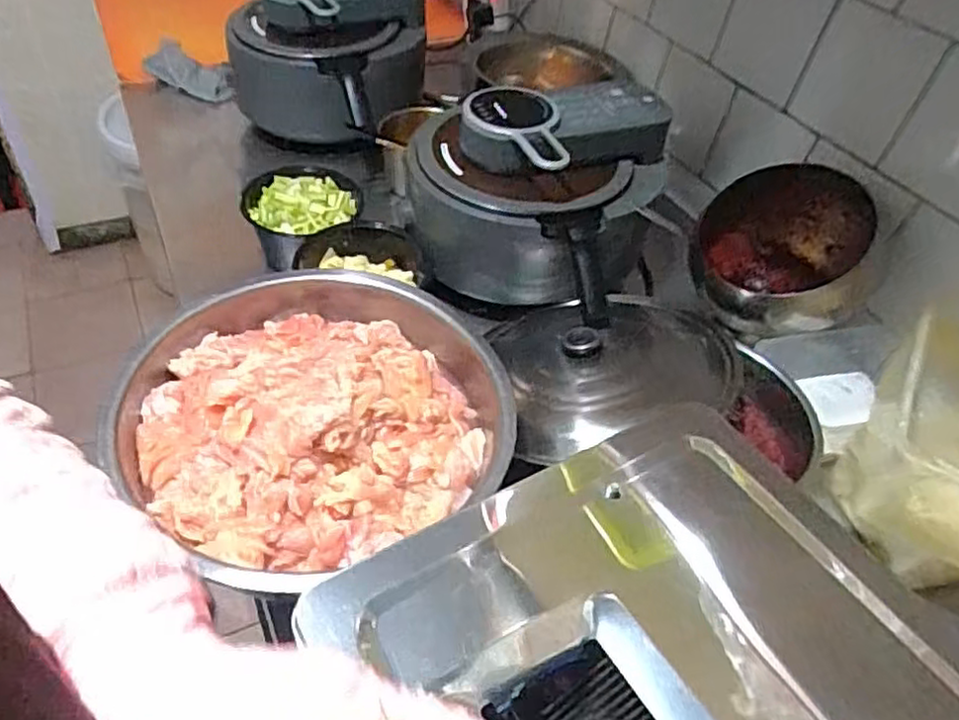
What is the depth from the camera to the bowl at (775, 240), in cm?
83.2
